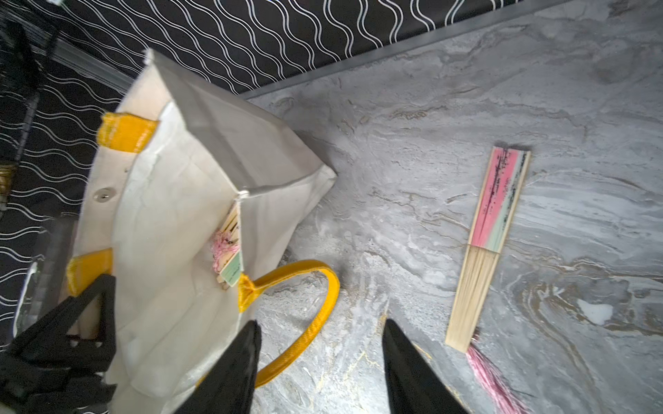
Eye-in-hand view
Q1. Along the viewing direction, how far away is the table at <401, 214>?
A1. approx. 12.3 in

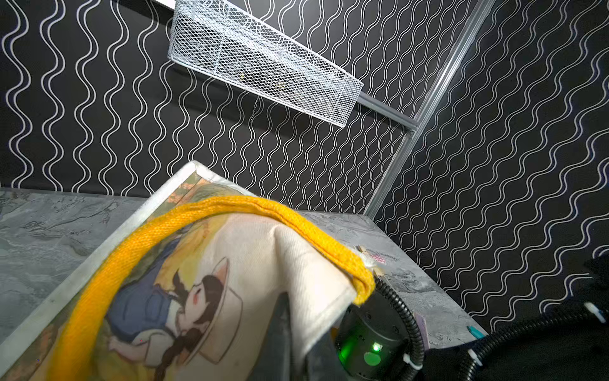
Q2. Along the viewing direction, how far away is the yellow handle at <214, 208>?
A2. approx. 5.2 in

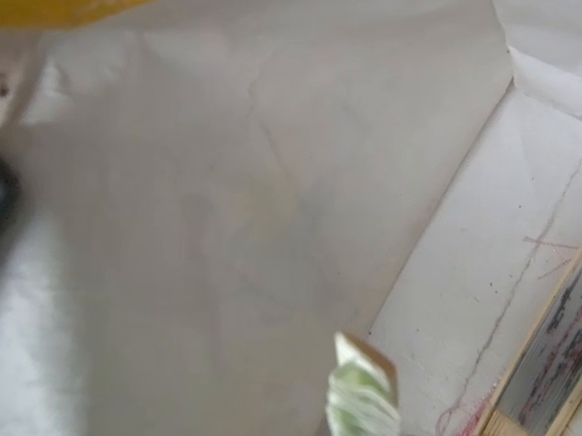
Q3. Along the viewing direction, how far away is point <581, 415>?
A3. approx. 8.3 in

